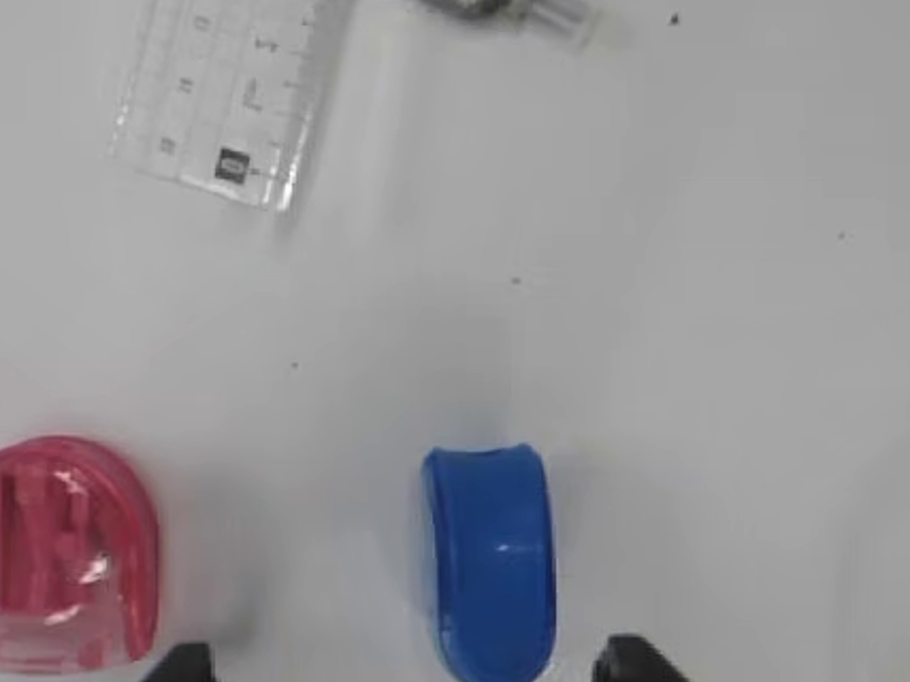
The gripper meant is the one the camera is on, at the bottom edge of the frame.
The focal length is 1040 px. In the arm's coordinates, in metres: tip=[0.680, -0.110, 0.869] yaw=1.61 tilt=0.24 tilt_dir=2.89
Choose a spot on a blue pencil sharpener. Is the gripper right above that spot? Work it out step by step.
Blue pencil sharpener: at (491, 565)
Where the gripper would land: (365, 506)
Gap right in the image ≈ 0.018 m
Gap up in the image ≈ -0.002 m
Image right, in the arm's axes = (cos(yaw), sin(yaw)) = (cos(1.61), sin(1.61)) = (-0.039, 0.999)
Image up, in the arm's axes = (-sin(yaw), cos(yaw)) = (-0.999, -0.039)
Move = gap right · image right + gap up · image up = 0.018 · (-0.039, 0.999) + (-0.002) · (-0.999, -0.039) = (0.001, 0.018) m
Target = tip + move = (0.680, -0.110) + (0.001, 0.018) = (0.681, -0.092) m
Length of the move = √(0.001² + 0.018²) = 0.018 m
Lined up (within 0.02 m)? 0.018 < 0.02, so yes
